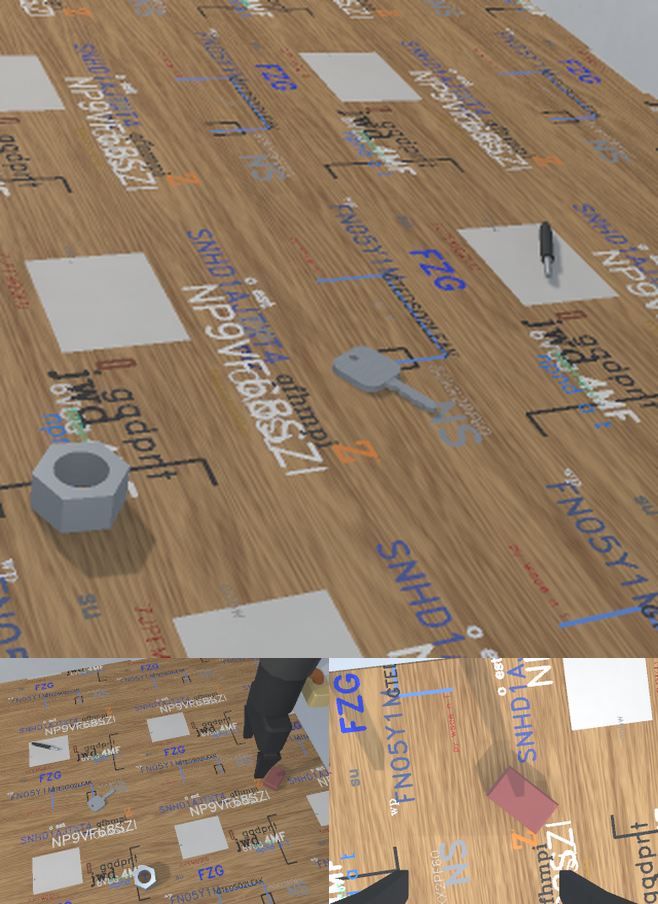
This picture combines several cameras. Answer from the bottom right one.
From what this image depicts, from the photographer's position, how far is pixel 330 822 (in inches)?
6.83

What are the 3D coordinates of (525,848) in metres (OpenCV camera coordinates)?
(0.023, 0.048, 0.183)

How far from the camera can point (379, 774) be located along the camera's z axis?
17.6cm

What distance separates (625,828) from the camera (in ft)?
0.616

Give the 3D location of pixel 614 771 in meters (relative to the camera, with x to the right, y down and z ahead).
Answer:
(0.087, -0.007, 0.187)

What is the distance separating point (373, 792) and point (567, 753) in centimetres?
13.9

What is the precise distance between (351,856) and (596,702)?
20.4 centimetres

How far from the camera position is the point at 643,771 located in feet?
0.619

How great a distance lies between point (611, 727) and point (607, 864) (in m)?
0.099

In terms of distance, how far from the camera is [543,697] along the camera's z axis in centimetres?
18.4

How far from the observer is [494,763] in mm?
181

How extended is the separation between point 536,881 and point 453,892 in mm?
60

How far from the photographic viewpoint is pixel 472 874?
0.180 metres

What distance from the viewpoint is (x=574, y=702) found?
0.185 metres

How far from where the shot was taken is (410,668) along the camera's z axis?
17.7 cm

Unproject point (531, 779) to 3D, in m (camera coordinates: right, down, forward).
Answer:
(0.027, -0.001, 0.183)
